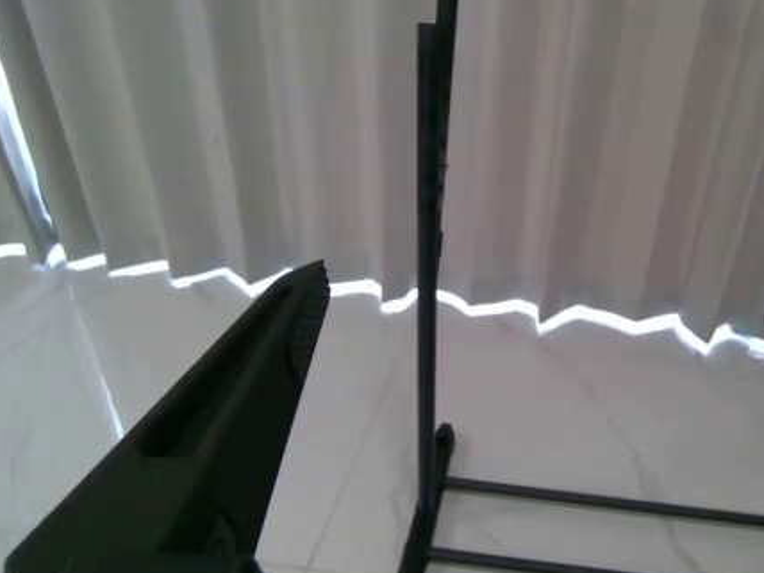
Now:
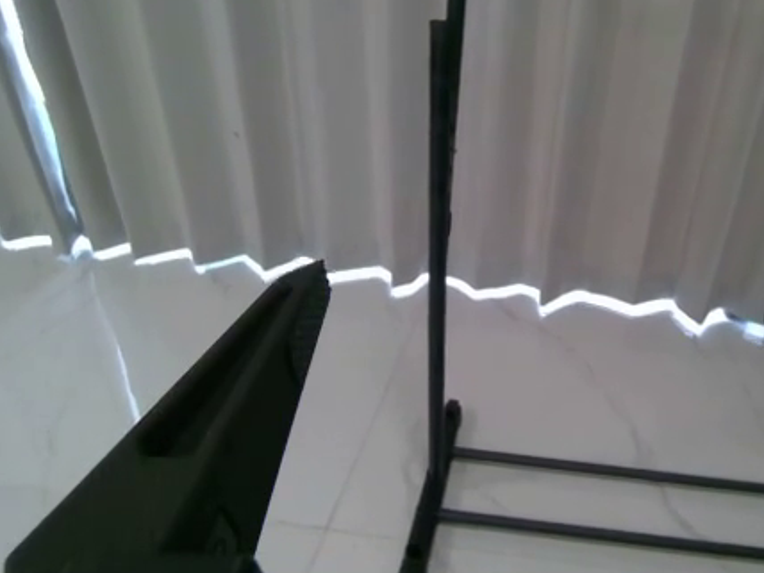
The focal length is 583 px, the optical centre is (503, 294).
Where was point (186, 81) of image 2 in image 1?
[166, 84]
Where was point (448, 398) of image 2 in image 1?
[440, 422]
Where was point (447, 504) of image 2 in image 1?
[437, 541]
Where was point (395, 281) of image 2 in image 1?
[385, 295]
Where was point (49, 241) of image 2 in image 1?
[23, 250]
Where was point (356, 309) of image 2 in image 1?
[345, 325]
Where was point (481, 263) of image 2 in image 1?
[475, 277]
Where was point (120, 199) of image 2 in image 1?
[98, 207]
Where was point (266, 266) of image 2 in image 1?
[250, 280]
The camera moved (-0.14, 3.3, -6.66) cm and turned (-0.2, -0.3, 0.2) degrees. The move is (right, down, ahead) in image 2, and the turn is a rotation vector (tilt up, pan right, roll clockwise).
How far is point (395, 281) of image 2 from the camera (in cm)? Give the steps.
In image 1: (385, 295)
Lens distortion: small
Without the rotation = (385, 295) rotated by (0.2, 0.3, -0.2) degrees = (388, 293)
Parallax in y = 293 − 281 = 12 px
Pixels from centre = 293 − 294 = -1 px
Depth = (focal length × move down − pixels from centre × move ahead) ÷ parallax = (583 × 3.3 − (-1) × (-6.66)) ÷ 12 = (1923.9 − 6.66) ÷ 12 = 1917.24 ÷ 12 = 159.8 cm
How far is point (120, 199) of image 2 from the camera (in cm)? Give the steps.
In image 1: (98, 207)
Lens distortion: small
Without the rotation = (98, 207) rotated by (0.2, 0.3, -0.2) degrees = (102, 207)
Parallax in x = 102 − 120 = -18 px
Pixels from centre = 102 − 503 = -401 px
Depth = (focal length × move right − pixels from centre × move ahead) ÷ parallax = (583 × (-0.14) − (-401) × (-6.66)) ÷ (-18) = (-81.62 − 2670.66) ÷ (-18) = -2752.28 ÷ (-18) = 152.9 cm
